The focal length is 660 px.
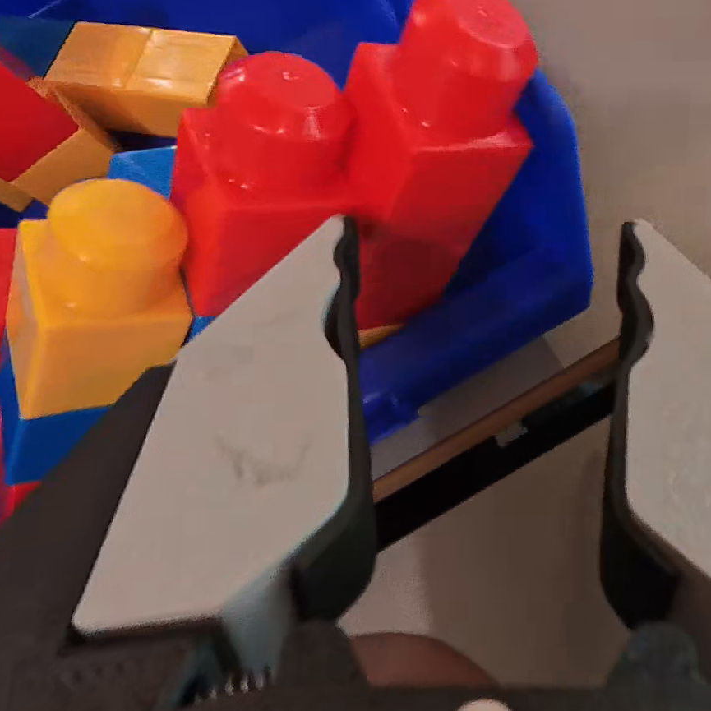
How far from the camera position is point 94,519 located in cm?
8.0

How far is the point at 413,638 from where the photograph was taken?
21.2 cm

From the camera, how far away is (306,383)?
0.304 ft

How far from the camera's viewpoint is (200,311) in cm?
16.6

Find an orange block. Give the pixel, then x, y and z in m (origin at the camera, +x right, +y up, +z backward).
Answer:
[103, 287], at (-0.050, 0.017, -0.156)

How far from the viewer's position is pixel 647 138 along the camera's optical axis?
22.3cm

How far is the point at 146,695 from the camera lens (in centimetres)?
6.5
